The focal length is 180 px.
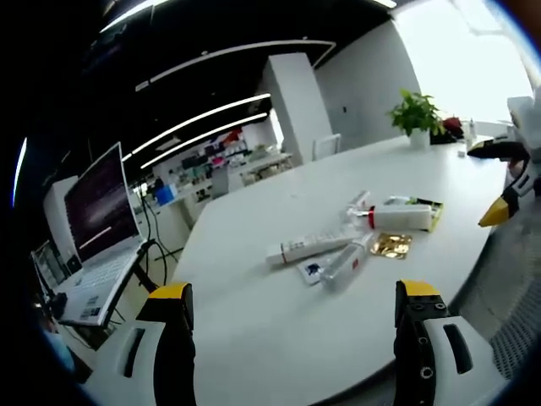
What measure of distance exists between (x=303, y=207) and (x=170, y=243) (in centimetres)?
259.7

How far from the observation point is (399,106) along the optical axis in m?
0.811

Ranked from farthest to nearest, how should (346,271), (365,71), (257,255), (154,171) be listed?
(154,171) → (365,71) → (257,255) → (346,271)

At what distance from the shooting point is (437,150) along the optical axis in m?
0.697

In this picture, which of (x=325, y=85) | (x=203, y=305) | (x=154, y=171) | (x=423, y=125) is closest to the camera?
(x=203, y=305)

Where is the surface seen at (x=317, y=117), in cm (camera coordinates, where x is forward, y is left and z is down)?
(265.4, -47.4, -149.6)

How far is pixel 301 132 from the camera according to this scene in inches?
104.96

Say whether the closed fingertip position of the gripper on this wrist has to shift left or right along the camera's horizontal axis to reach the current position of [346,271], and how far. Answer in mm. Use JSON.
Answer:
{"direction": "right", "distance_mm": 86}

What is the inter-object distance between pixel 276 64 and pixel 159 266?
3.634 meters

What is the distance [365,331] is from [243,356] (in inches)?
6.10

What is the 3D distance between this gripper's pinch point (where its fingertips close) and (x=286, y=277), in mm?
185

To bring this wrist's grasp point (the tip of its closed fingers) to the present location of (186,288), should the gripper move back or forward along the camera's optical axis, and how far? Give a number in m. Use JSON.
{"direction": "back", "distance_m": 0.035}

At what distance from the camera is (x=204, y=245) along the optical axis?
1.688 feet

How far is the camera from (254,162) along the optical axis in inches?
118.03

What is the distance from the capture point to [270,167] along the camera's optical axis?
415.3cm

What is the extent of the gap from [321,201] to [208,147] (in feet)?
16.358

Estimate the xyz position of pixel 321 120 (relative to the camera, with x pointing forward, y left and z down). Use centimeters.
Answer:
(269.3, -54.9, -145.6)

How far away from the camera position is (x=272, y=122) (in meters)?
4.736

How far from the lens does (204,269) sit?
387 millimetres

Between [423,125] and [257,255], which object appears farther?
[423,125]

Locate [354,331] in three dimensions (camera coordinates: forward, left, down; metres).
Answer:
(0.164, -0.078, 0.145)

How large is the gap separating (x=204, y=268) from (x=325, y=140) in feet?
4.210

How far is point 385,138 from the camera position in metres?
2.378

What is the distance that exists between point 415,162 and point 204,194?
341.7cm

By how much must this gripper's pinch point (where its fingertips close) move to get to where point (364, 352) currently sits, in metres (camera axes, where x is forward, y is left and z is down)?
(0.009, -0.085, 0.105)

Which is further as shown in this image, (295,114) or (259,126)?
(259,126)

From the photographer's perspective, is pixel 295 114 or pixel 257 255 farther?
pixel 295 114
